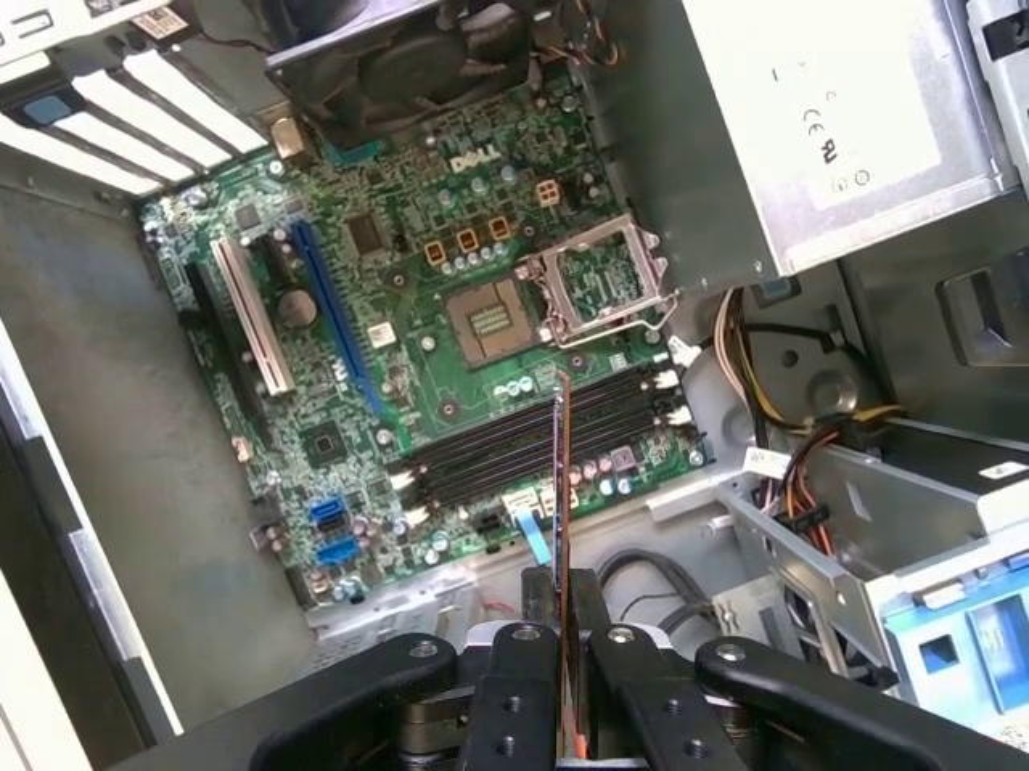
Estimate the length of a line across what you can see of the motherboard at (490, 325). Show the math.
True size ≈ 24.7 cm
Edges: (223, 419), (657, 267)
Apparent size = √((657 − 223)² + (419 − 267)²) = 460 px
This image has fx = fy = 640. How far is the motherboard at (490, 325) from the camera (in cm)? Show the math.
Distance from the camera = focal length × true size ÷ apparent size = 640 × 24.7 ÷ 460 = 34.4 cm
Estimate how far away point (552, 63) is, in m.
0.335
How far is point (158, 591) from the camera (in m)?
0.257
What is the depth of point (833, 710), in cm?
9.0
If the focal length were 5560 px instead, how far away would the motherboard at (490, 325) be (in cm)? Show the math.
Distance from the camera = focal length × true size ÷ apparent size = 5560 × 24.7 ÷ 460 = 298.5 cm
